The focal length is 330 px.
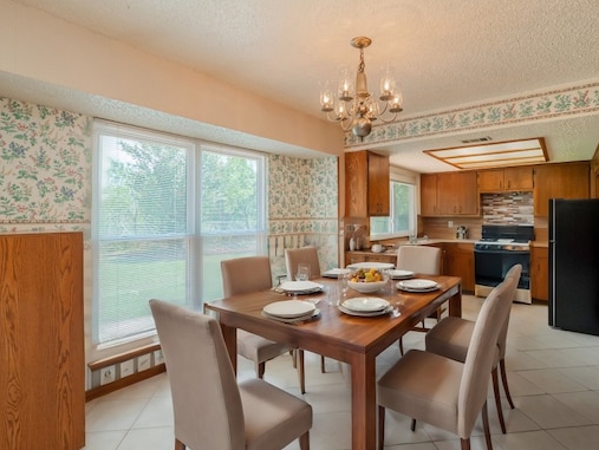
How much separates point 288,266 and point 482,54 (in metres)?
2.18

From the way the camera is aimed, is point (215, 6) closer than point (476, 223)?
Yes

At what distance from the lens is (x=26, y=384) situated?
1781mm

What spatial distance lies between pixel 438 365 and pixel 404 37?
1940 mm

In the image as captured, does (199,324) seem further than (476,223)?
No

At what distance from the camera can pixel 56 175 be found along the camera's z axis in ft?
7.55

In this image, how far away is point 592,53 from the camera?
6.82ft

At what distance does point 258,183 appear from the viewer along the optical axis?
3.77 metres

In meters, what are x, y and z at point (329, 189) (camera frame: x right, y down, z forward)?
(0.39, -0.45, 4.09)

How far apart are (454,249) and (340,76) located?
3852 millimetres

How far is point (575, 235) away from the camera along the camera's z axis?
342 centimetres

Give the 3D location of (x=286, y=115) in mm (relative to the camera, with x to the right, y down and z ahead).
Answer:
(-119, -1113, 3309)

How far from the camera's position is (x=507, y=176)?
5053 mm

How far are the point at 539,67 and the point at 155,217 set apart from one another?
3263mm

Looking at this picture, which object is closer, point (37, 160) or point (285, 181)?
point (37, 160)

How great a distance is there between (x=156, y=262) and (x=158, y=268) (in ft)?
0.19

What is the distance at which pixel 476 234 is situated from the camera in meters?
5.62

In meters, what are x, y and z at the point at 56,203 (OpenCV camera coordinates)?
(-1.62, -0.14, 2.31)

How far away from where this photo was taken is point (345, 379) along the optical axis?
8.51 ft

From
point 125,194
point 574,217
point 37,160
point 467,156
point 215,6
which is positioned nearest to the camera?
point 215,6

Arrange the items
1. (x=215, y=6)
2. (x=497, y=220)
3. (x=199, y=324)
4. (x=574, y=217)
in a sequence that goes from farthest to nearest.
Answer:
(x=497, y=220)
(x=574, y=217)
(x=215, y=6)
(x=199, y=324)

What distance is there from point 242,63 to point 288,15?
693mm

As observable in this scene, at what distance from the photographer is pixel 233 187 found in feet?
11.5
